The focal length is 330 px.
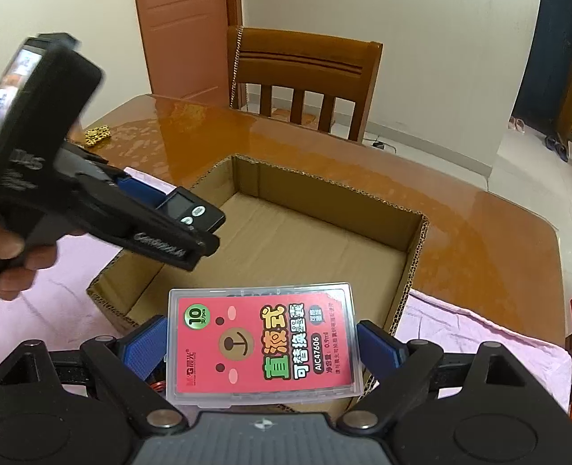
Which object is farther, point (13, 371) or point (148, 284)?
point (148, 284)

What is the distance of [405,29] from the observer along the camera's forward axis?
1.520m

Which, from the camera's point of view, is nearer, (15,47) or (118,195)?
(118,195)

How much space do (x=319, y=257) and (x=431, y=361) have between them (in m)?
0.294

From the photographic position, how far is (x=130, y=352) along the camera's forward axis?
0.096 meters

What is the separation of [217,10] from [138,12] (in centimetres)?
70.5

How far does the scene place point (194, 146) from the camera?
554 mm

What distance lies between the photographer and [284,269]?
36.1cm

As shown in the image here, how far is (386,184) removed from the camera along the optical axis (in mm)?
493

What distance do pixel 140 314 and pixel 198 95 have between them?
1935mm

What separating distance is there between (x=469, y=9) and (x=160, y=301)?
6.256 feet

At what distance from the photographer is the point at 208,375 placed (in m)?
0.116

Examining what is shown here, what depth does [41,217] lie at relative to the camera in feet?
0.461

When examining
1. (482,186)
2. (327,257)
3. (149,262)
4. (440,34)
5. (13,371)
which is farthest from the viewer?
(482,186)

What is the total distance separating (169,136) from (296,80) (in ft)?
1.184

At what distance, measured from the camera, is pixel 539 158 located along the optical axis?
6.915ft

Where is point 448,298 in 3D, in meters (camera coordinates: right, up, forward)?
(0.192, -0.075, 0.353)

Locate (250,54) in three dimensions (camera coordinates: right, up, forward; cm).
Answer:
(-8.2, 45.4, 75.6)

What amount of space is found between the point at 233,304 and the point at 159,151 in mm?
486

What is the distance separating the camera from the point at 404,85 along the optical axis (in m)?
1.760

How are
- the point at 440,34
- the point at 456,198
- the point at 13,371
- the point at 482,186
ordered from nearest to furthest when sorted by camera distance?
the point at 13,371 < the point at 456,198 < the point at 440,34 < the point at 482,186

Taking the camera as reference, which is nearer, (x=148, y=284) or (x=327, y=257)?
(x=148, y=284)

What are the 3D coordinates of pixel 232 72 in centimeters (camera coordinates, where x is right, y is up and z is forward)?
(-13.2, 41.8, 78.7)
